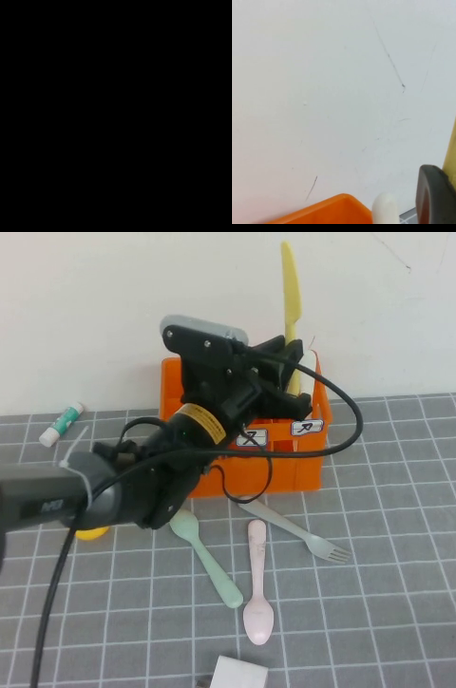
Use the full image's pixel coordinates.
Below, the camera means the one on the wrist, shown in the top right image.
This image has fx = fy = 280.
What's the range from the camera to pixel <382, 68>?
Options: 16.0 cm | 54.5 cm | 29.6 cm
29.6 cm
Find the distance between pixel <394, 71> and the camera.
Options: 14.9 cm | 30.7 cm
30.7 cm
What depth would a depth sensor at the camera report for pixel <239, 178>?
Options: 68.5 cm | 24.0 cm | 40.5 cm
24.0 cm
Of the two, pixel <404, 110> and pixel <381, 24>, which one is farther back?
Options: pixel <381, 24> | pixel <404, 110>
pixel <404, 110>
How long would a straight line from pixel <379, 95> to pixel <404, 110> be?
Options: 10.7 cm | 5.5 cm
5.5 cm
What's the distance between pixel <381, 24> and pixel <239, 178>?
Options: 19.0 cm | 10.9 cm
19.0 cm
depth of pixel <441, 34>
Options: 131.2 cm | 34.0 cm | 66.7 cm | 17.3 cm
34.0 cm
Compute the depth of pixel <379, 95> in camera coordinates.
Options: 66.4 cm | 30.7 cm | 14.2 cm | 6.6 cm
30.7 cm
